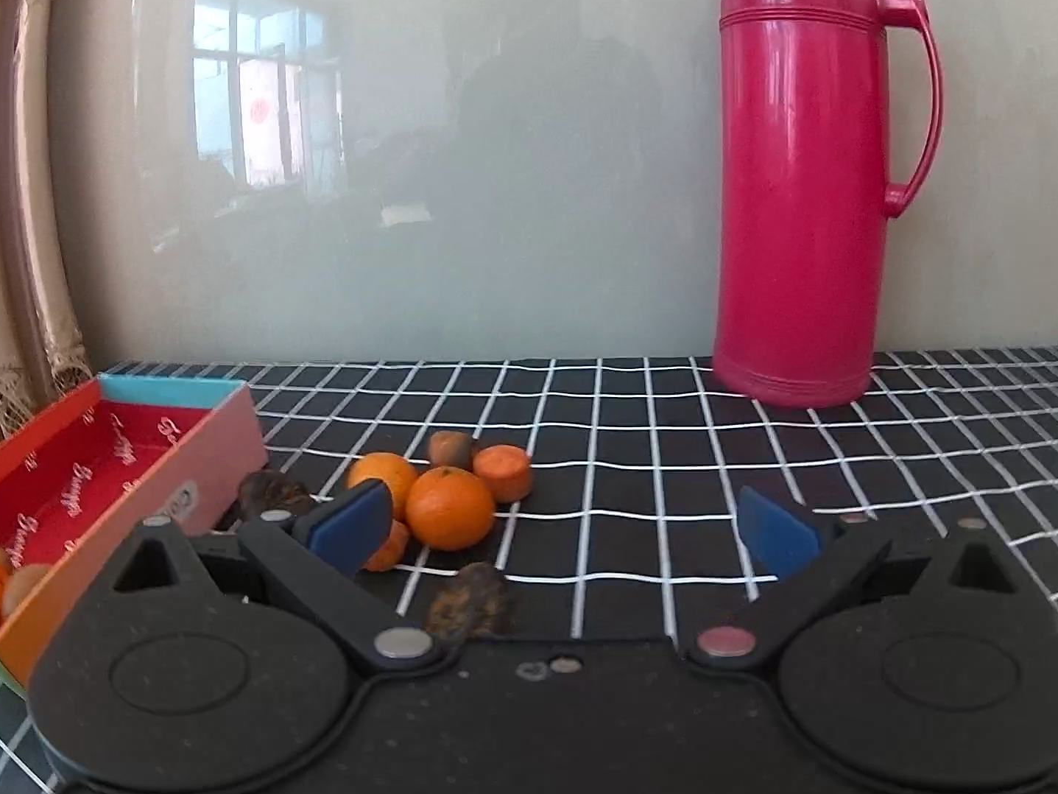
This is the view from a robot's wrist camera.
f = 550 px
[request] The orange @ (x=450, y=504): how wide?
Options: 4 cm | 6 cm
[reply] 4 cm
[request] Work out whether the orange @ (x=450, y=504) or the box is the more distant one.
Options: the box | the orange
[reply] the box
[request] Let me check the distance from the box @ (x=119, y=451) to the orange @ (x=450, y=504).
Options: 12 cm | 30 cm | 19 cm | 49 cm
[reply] 30 cm
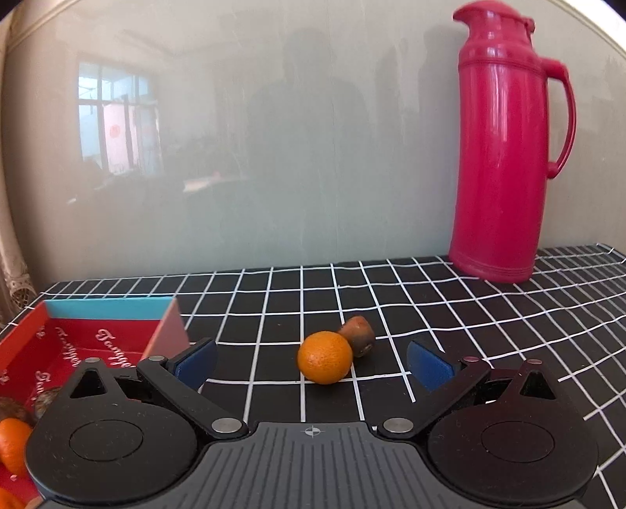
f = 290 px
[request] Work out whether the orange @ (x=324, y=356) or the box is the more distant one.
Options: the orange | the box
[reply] the box
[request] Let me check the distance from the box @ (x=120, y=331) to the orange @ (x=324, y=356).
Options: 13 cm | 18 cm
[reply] 18 cm
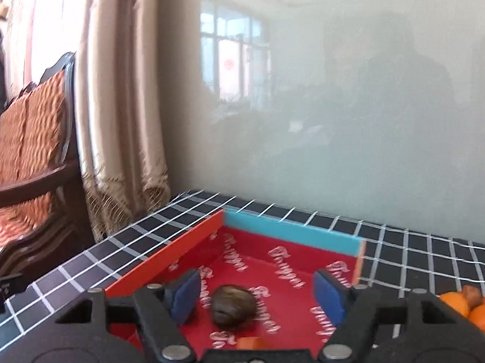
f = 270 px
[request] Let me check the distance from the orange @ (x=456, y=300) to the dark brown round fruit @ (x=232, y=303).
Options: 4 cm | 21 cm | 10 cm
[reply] 21 cm
